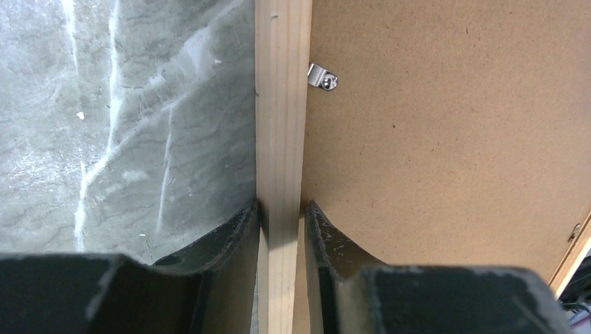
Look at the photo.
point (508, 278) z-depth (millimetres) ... 32
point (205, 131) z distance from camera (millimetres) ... 126
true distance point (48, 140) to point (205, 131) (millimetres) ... 54
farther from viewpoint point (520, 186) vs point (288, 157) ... point (520, 186)
